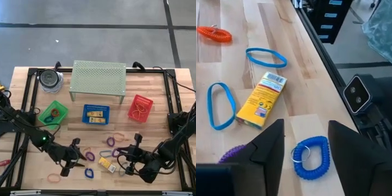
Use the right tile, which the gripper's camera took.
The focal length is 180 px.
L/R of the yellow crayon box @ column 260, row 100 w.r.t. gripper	left
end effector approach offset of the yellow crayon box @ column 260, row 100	13 centimeters
